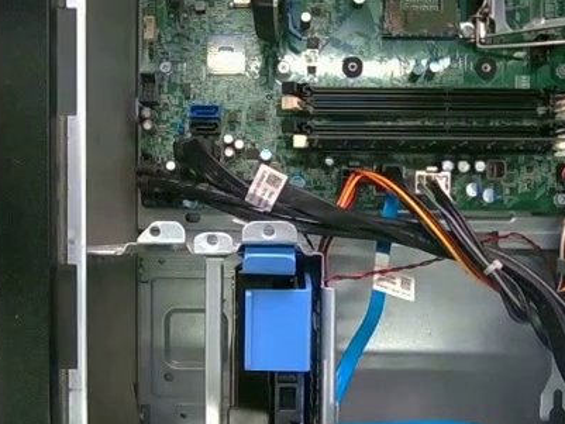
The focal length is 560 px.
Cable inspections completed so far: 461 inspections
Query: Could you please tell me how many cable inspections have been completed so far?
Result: So far, 461 inspections have been completed.
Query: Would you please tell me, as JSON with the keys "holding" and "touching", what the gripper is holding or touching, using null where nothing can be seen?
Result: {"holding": null, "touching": null}
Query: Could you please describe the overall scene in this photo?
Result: The photo looks down into an open computer case, with a green circuit board carrying slots and connectors across the top. Bundles of black cables, some orange and red wires and a blue cable run across the middle, above bare metal panels. A bright blue plastic piece sits in a metal bracket in the lower middle, and a dark vertical structure fills the left edge.
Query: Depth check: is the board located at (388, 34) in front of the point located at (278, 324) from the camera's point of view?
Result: no
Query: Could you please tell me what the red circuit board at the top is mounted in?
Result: The board is green, in a computer case.
